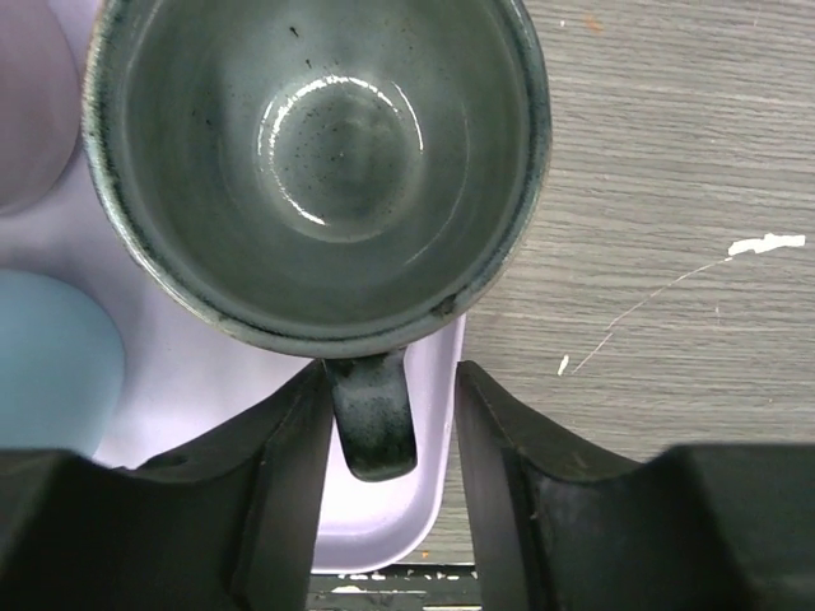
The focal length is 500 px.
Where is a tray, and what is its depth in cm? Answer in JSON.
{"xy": [194, 376], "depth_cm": 18.3}
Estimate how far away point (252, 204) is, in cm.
12.3
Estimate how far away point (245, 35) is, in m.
0.107
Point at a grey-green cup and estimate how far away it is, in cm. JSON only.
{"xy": [321, 168], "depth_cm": 13.2}
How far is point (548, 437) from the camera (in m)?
0.087
